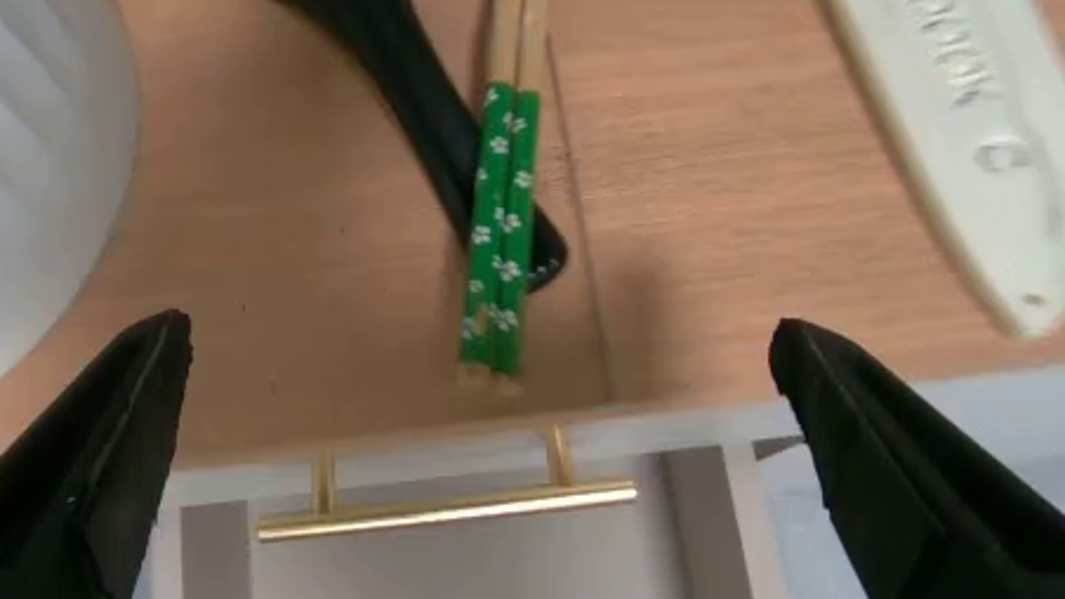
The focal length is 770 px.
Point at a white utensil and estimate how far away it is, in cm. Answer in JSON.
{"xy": [964, 100], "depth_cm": 20.8}
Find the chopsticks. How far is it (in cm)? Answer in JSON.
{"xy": [505, 194], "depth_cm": 19.5}
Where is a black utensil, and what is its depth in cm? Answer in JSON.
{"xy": [387, 53], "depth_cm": 20.4}
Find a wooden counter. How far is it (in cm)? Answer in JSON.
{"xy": [693, 218], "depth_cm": 21.1}
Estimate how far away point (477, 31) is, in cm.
21.9
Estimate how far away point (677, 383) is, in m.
0.199
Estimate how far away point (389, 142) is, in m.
0.222
